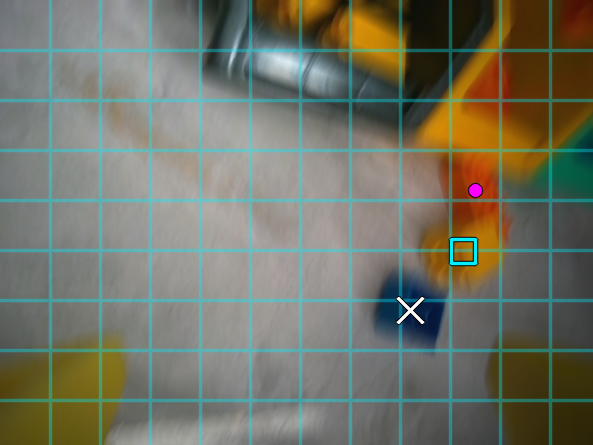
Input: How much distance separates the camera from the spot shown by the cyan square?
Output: 21.8 centimeters.
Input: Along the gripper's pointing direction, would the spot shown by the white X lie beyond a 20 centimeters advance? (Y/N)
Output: N.
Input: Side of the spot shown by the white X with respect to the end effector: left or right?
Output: Right.
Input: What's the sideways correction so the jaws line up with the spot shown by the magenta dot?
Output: Right 11.6 centimeters.
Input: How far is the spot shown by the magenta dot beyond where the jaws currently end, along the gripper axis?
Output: 16.4 centimeters.
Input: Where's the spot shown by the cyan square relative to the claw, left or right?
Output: Right.
